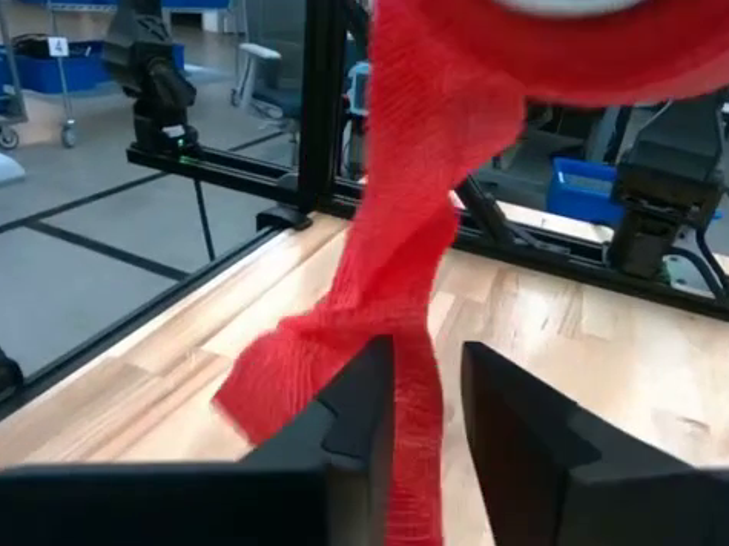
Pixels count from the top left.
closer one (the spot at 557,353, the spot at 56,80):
The spot at 557,353.
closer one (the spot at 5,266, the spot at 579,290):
The spot at 579,290.
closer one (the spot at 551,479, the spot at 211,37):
The spot at 551,479.
